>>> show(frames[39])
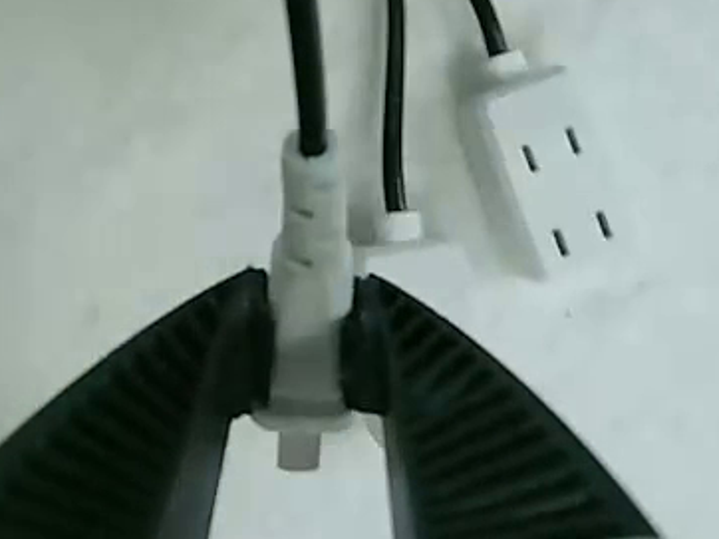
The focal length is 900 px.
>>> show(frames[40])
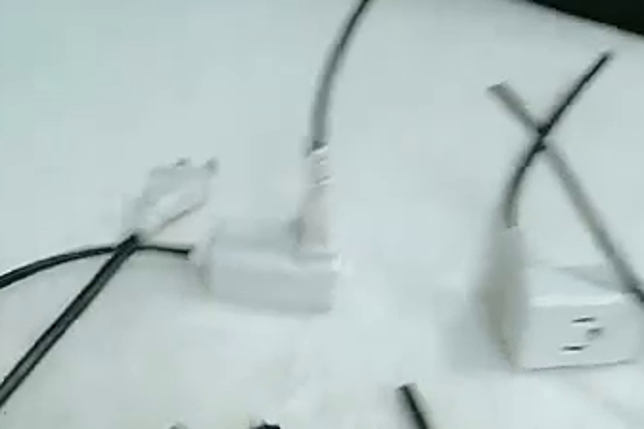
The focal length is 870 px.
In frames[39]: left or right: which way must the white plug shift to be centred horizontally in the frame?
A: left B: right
A: left
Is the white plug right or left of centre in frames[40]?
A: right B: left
B: left
